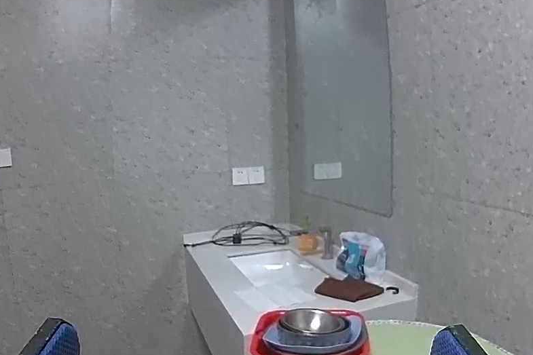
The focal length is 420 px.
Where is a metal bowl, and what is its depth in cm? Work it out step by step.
Position in the image: (313, 322)
Edges: (278, 322), (347, 322)
Size in pixels = 347 - 278 = 69 px
True size ≈ 13.4 cm
Depth = focal length * true size / size in pixels = 420 * 13.4 / 69 = 81.6 cm
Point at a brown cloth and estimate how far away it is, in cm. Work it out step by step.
Position in the image: (343, 288)
Edges: (319, 283), (377, 295)
Size in pixels = sqrt((377 - 319)^2 + (295 - 283)^2) = 59 px
True size ≈ 20.5 cm
Depth = focal length * true size / size in pixels = 420 * 20.5 / 59 = 145.9 cm
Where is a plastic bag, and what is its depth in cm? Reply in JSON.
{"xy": [362, 255], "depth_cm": 145.9}
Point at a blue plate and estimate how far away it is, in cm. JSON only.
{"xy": [271, 338], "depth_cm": 74.9}
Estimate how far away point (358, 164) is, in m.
1.614
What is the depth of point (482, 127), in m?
0.964
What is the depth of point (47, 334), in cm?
10.0
